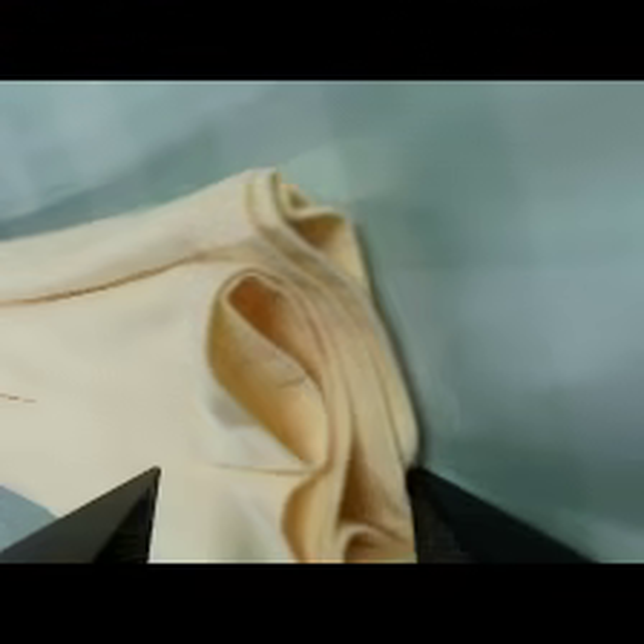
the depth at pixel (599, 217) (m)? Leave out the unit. 0.121
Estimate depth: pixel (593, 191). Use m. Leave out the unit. 0.119
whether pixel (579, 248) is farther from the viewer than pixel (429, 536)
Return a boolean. False
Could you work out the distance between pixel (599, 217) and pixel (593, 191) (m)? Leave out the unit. 0.005
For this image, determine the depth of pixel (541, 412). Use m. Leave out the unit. 0.148
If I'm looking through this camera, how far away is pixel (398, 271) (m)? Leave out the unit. 0.158
